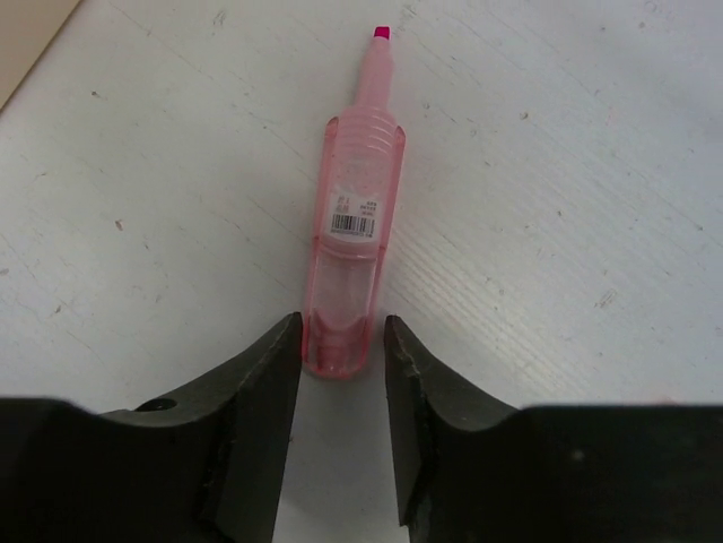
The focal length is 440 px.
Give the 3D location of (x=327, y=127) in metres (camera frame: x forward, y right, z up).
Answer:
(0.151, -0.012, 0.051)

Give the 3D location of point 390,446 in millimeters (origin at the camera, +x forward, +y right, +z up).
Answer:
(87, 6, -33)

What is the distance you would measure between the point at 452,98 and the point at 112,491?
150mm

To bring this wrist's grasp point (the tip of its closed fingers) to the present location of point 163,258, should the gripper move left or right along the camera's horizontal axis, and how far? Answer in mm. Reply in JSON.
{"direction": "left", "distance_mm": 62}

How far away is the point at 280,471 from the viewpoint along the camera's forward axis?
9.5 cm

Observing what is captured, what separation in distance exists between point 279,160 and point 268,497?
0.353ft

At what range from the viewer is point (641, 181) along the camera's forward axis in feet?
0.50

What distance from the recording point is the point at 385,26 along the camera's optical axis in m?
0.15

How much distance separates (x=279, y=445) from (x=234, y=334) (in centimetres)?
6.5

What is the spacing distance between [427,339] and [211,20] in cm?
13.4

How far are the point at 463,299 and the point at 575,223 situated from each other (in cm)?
4.7

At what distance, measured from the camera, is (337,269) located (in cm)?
14.2

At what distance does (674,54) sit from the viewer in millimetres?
153

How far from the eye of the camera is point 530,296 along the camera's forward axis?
150 millimetres

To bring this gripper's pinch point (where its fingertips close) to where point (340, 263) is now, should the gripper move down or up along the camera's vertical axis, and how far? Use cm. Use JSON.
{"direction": "up", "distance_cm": 2.1}

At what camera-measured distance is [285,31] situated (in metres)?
0.15

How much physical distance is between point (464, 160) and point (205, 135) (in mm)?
90

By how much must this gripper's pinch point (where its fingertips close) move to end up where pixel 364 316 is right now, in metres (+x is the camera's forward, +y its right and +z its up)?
(-0.008, 0.007, 0.004)

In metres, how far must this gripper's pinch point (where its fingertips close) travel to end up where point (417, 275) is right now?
0.03

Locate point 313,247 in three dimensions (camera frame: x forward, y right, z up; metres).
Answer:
(0.149, -0.016, 0.010)

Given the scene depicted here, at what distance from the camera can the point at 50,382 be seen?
0.15 metres

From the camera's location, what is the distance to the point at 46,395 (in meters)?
0.15
